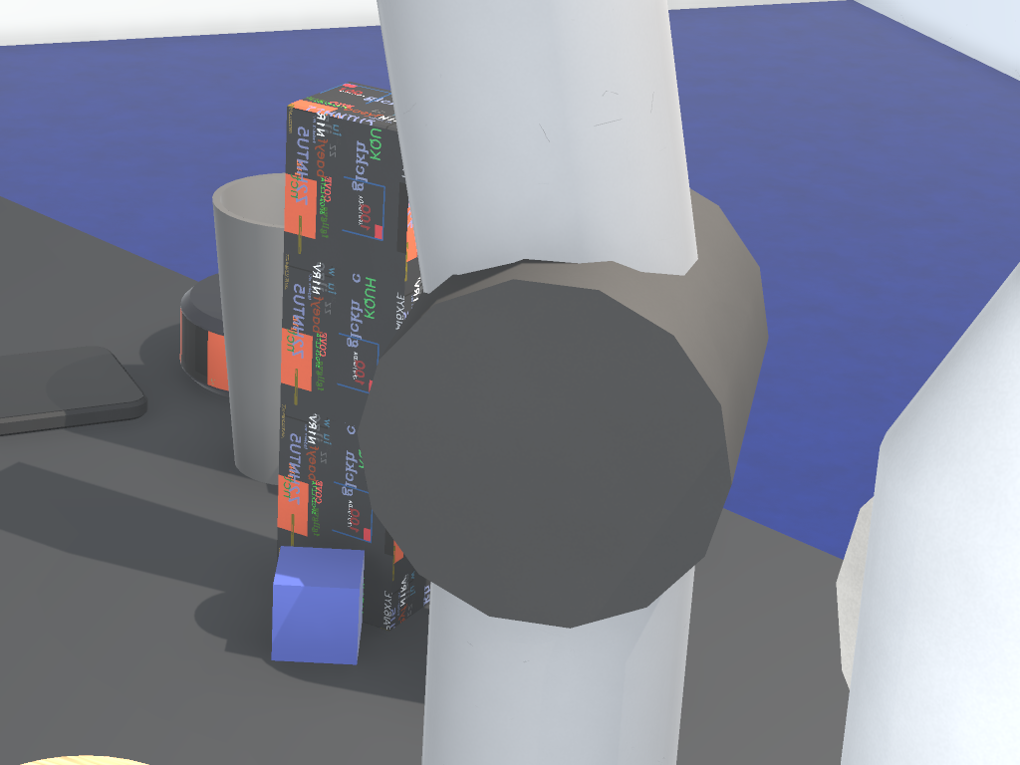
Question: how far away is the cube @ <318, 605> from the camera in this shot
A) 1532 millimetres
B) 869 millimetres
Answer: B)

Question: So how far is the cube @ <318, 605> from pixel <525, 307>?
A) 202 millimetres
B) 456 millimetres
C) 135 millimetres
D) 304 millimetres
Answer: D)

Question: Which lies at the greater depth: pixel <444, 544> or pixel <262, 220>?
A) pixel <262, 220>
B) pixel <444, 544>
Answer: A)

